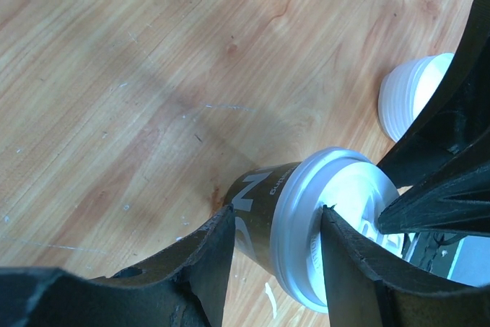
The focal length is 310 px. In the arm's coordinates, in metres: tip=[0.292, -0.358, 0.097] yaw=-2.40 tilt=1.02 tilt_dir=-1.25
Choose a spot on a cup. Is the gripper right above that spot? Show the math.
Cup: at (279, 194)
Where the gripper would land: (276, 212)
Error right in the picture ≈ 0.005 m
Error up in the picture ≈ 0.008 m
Picture right, in the arm's axes = (cos(yaw), sin(yaw)) = (cos(-2.40), sin(-2.40)) = (-0.737, -0.675)
Picture up, in the arm's axes = (-sin(yaw), cos(yaw)) = (0.675, -0.737)
Move = error right × picture right + error up × picture up = 0.005 × (-0.737, -0.675) + 0.008 × (0.675, -0.737) = (0.002, -0.009) m
Goal = tip + move = (0.292, -0.358) + (0.002, -0.009) = (0.294, -0.367) m
Distance to move = √(0.002² + (-0.009)²) = 0.009 m
Lined up (within 0.02 m)? 0.009 < 0.02, so yes
